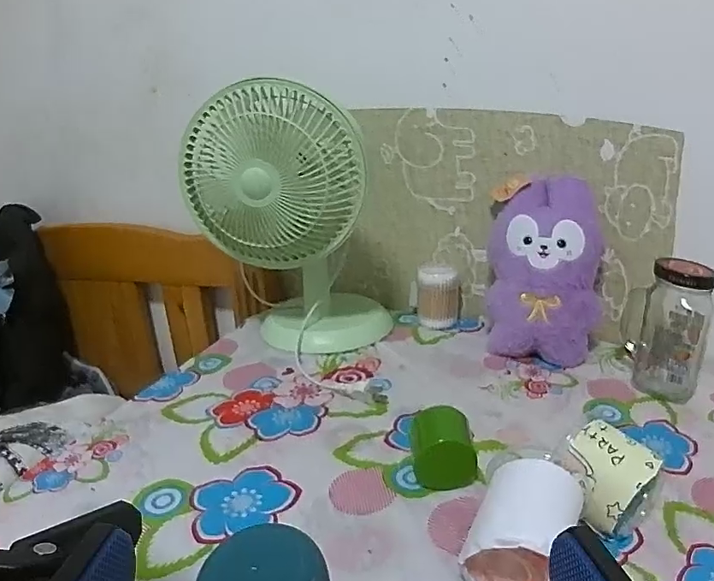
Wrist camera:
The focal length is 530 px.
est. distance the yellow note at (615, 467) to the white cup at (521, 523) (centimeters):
9
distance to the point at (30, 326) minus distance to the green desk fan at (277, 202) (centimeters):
36
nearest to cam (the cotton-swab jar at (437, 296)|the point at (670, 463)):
point at (670, 463)
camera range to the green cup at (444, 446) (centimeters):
37
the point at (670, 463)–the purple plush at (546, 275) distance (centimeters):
25
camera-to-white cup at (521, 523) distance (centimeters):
27
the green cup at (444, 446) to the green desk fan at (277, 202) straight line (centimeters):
31
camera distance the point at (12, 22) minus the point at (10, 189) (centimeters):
-15
